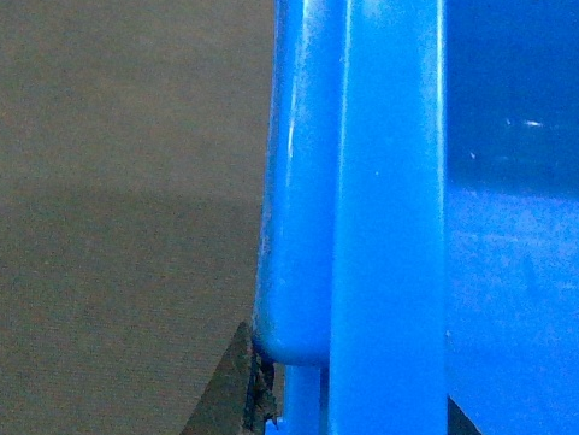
<question>Can you tell if the spot at pixel (173, 128) is closer to the camera than the spot at pixel (113, 247)? (yes/no)</question>
<answer>no</answer>
<question>Is the spot at pixel (560, 300) less than 21 inches out from the lens? (yes/no)</question>
<answer>yes</answer>
<question>When you look at this picture and think about how far things are from the camera, which would you say is nearer, the spot at pixel (54, 18) or the spot at pixel (116, 180)?</question>
<answer>the spot at pixel (116, 180)</answer>
<question>Length of the straight line joining the spot at pixel (54, 18) and the spot at pixel (173, 128)?</question>
<answer>8.8 inches</answer>
<question>how far away is the spot at pixel (82, 323) from the camera in this shot</question>
<answer>13.2 inches</answer>
<question>What distance separates the spot at pixel (202, 117) from the camera?</question>
<answer>19.0 inches</answer>
